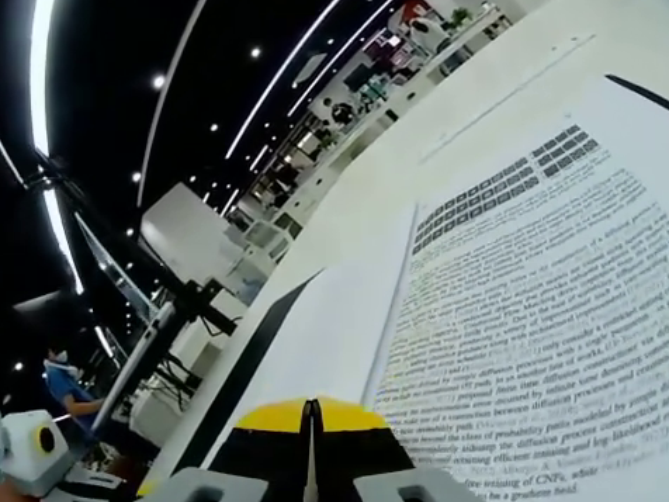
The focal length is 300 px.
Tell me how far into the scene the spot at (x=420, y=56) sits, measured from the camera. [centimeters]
~368.5 centimeters
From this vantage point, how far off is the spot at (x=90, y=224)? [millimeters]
~391 millimeters
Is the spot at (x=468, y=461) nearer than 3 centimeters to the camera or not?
no
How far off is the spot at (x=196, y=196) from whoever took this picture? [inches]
~181.4 inches
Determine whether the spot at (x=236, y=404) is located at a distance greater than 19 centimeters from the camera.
yes
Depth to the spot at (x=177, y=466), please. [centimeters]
~24.5 centimeters
